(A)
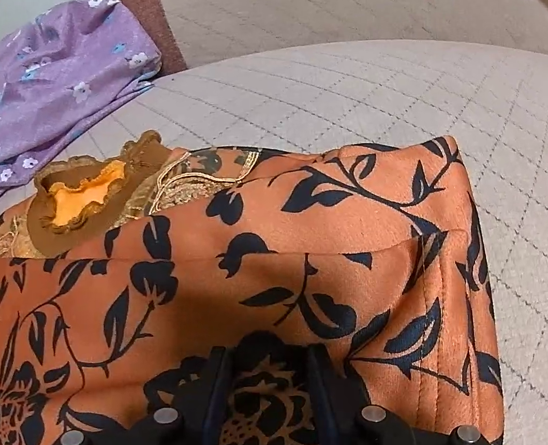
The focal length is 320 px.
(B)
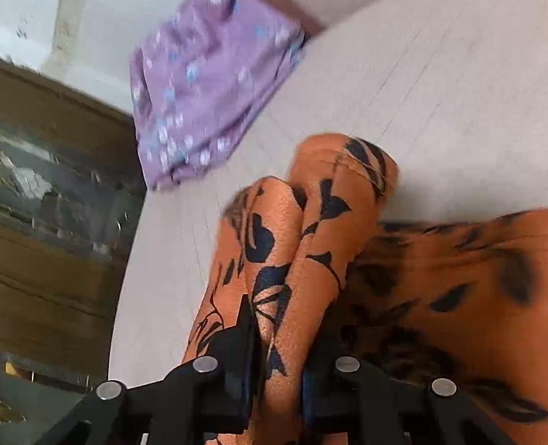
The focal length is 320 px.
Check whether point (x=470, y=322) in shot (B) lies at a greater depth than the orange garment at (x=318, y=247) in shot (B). yes
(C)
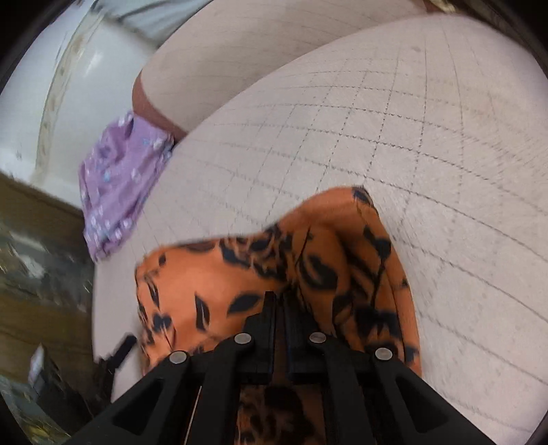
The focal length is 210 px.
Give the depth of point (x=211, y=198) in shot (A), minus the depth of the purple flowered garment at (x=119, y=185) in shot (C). -7.8 in
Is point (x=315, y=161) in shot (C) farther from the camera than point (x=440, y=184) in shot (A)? yes
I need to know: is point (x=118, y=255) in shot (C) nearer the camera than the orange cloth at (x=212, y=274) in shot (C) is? no
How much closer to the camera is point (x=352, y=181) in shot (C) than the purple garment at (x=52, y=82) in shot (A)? 6.6 in
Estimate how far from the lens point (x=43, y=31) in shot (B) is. about 30.9 in
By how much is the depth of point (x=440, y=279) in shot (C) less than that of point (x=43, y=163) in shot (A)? 8.4 in
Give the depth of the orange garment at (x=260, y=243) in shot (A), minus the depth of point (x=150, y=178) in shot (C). -9.6 in
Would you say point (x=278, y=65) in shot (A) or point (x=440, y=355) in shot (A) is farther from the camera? point (x=278, y=65) in shot (A)
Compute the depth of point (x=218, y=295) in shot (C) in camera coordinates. about 4.8 in
